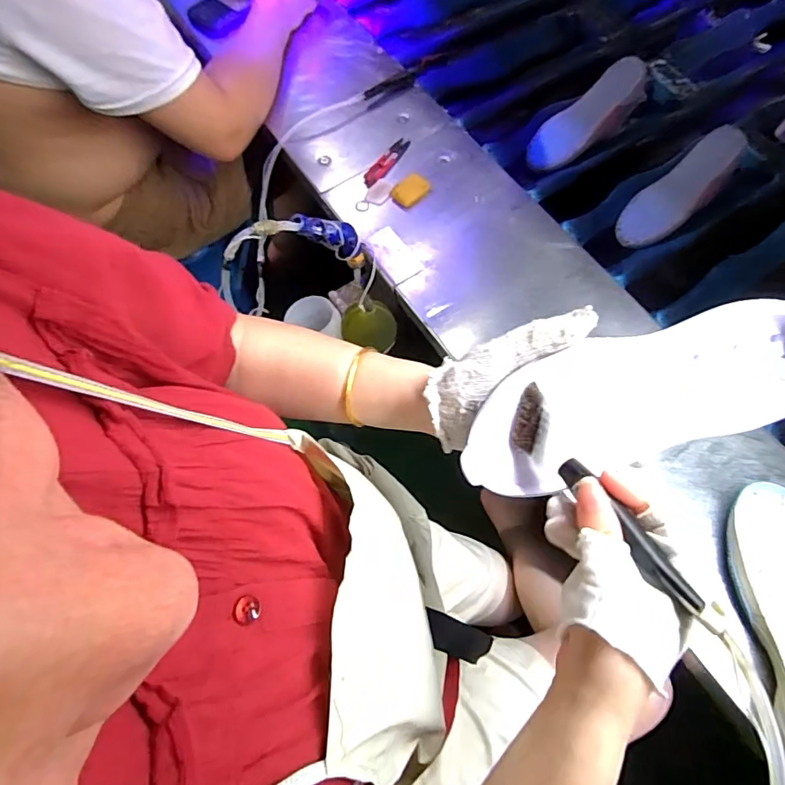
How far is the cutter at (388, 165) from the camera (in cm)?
70.8
